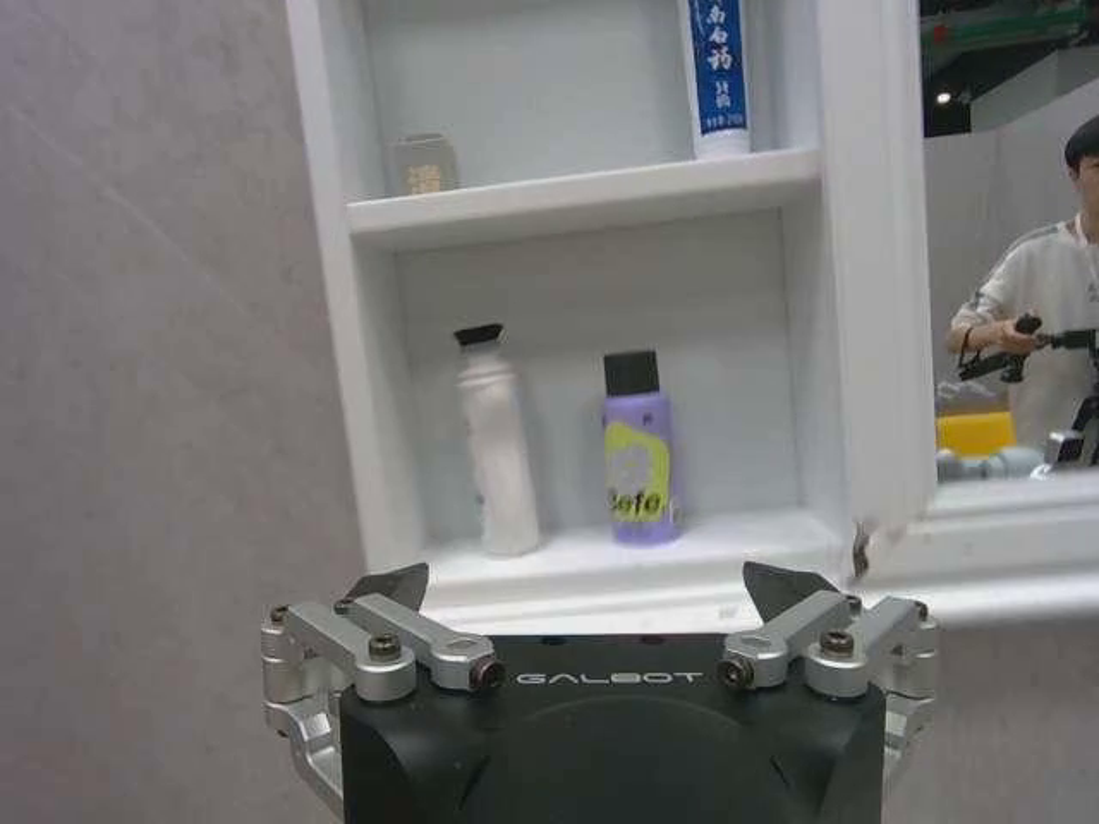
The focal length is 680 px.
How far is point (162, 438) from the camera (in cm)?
50.3
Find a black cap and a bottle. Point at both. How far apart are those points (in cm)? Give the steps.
Black cap: at (631, 373), depth ≈ 41.3 cm
Bottle: at (486, 381), depth ≈ 41.9 cm
Offset in the image plane ≈ 8.9 cm
Depth offset = 41.9 - 41.3 = 0.6 cm
Straight-line distance = √(offset in the image plane² + depth offset²) = √(8.9² + 0.6²) = 8.9 cm
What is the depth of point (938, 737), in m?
0.49
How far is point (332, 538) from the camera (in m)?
0.51
